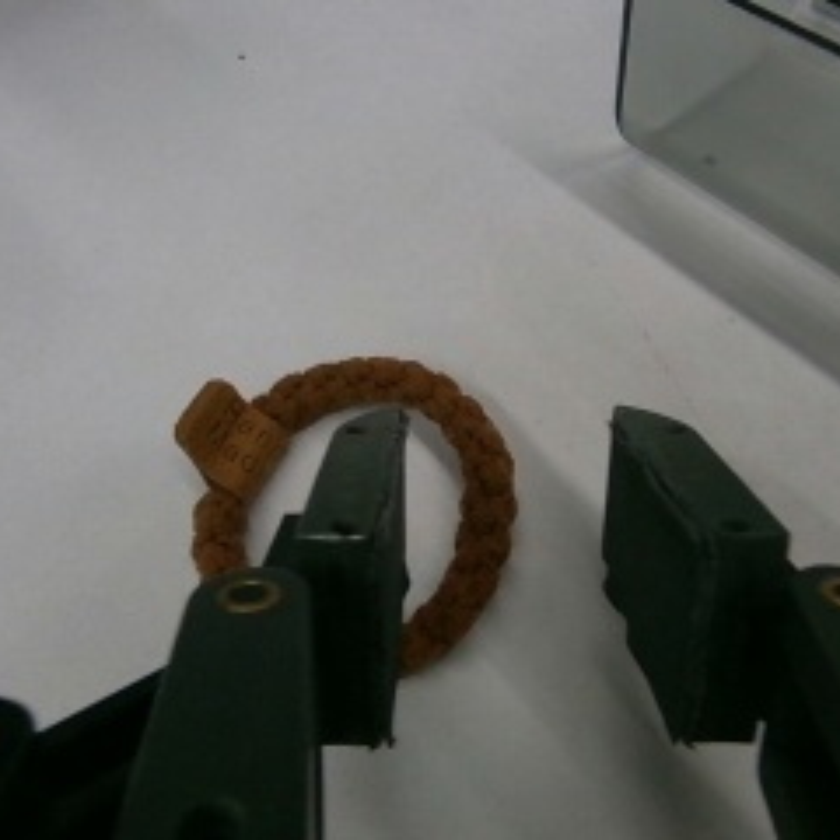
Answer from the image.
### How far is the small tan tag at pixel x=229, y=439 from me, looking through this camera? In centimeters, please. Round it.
13 cm.

